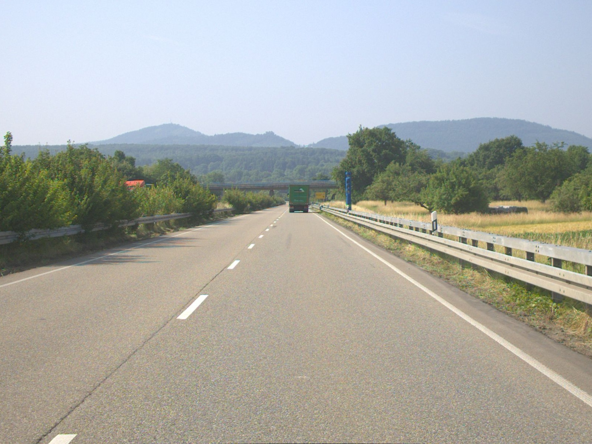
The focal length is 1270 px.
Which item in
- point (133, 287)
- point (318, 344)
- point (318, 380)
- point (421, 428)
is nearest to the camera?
point (421, 428)

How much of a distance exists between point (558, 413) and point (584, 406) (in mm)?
450

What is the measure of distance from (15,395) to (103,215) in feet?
104

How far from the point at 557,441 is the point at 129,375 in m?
4.21

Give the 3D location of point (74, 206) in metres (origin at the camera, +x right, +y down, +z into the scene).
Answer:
(-5.94, -0.42, 34.02)

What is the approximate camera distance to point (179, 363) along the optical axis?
474 inches

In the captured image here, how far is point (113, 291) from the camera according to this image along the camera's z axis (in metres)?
21.1

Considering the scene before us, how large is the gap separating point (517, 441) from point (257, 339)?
614 cm

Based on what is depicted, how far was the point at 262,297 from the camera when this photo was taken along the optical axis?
66.3 feet

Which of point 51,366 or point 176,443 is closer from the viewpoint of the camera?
point 176,443

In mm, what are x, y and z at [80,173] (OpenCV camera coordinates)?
(-6950, -1549, 40983)

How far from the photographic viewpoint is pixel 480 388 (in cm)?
1052

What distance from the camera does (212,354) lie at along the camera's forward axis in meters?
12.8

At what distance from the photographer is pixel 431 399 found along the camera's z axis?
1003cm

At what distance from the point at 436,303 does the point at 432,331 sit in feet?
13.0

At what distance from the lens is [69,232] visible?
123ft

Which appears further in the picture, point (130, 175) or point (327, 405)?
point (130, 175)

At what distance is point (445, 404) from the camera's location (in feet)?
31.7

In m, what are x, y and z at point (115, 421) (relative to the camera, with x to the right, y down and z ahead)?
(-1.24, 1.37, 8.74)

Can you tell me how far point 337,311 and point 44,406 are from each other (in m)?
8.77

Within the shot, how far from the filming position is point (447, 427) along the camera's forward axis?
876 cm

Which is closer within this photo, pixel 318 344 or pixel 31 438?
pixel 31 438

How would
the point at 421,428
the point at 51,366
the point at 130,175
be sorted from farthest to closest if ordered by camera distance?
the point at 130,175
the point at 51,366
the point at 421,428
